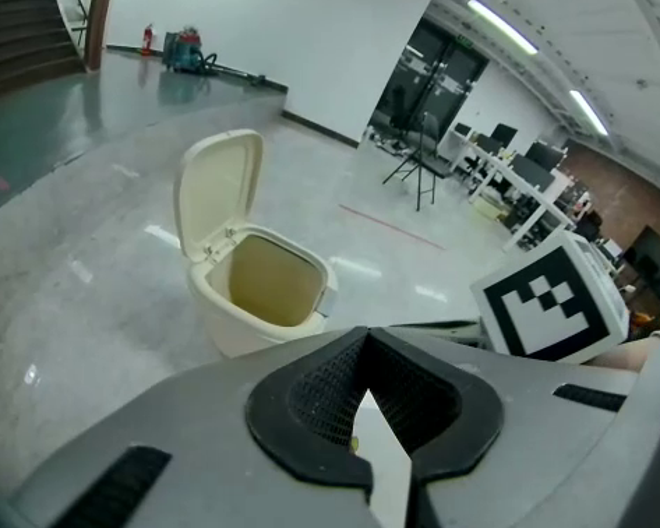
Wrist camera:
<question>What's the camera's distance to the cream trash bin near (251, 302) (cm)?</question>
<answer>65.4 cm.</answer>
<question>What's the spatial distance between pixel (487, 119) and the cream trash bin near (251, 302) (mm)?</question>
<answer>5340 mm.</answer>
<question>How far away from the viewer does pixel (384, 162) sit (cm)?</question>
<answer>232.1 cm.</answer>
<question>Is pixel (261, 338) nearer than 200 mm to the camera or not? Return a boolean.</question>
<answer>False</answer>
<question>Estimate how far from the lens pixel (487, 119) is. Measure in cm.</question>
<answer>307.2 cm.</answer>
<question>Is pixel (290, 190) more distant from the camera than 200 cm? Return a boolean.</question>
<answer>False</answer>
